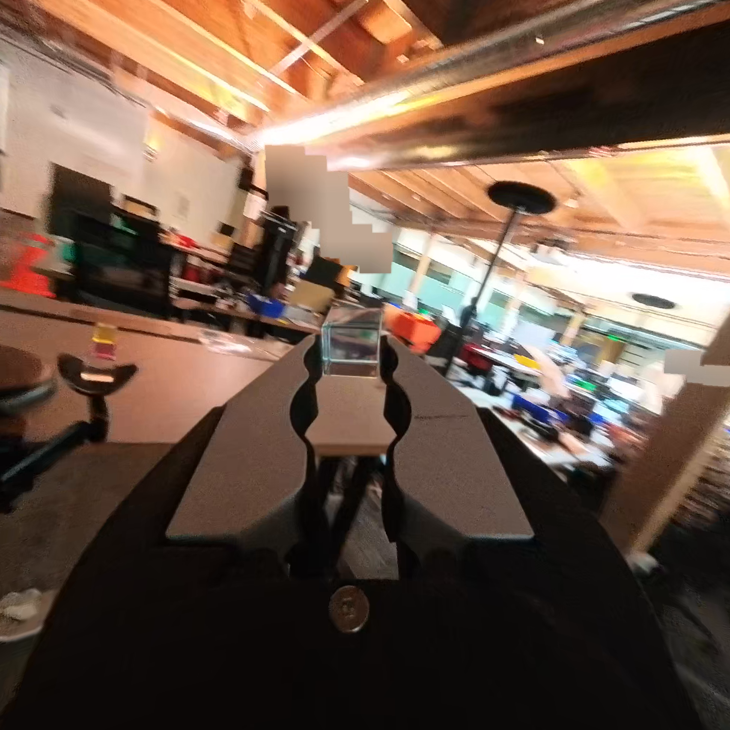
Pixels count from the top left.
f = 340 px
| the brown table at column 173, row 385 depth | 77.7cm |
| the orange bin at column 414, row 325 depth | 347.3cm |
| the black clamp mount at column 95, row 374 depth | 52.0cm |
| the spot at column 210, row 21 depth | 382.1cm |
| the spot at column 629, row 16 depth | 159.2cm |
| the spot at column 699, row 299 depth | 506.2cm |
